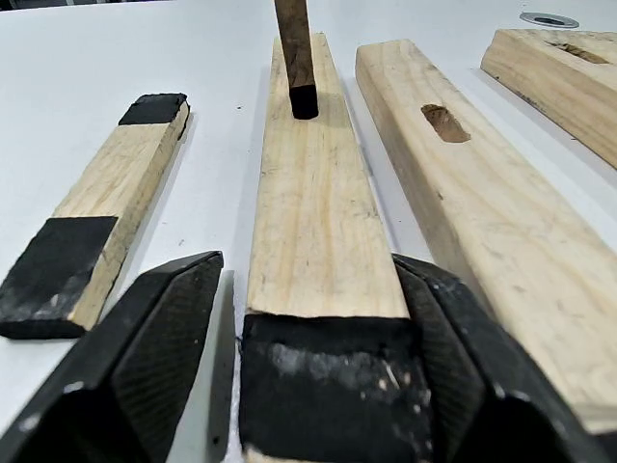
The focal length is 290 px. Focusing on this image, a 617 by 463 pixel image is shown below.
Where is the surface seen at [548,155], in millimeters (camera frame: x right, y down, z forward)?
(117, -45, 143)

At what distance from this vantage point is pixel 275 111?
0.420 ft

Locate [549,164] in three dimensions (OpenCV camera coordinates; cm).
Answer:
(11.4, -3.9, 13.8)

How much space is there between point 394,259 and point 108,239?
89 mm

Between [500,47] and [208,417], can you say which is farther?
[500,47]

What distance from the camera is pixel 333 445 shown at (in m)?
0.057

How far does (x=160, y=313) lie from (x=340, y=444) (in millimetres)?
46

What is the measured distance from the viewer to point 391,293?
0.229 feet

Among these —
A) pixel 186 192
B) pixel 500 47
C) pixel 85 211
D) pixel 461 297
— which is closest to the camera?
pixel 461 297

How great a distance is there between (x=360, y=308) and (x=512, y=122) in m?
0.162

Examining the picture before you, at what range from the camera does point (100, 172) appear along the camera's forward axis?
0.377 feet

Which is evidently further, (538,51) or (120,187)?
(538,51)

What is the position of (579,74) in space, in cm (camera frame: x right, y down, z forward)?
(13.7, -8.7, 14.5)

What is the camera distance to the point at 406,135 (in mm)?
120

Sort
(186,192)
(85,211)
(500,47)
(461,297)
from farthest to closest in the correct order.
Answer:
(500,47) → (186,192) → (85,211) → (461,297)

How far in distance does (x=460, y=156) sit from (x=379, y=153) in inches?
1.75

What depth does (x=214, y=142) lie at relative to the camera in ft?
0.509

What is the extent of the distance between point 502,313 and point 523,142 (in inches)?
4.86

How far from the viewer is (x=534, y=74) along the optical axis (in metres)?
0.168

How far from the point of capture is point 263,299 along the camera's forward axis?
73 mm

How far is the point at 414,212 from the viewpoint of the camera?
116mm

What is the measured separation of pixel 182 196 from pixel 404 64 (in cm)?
14.0

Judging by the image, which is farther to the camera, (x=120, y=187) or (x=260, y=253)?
(x=120, y=187)
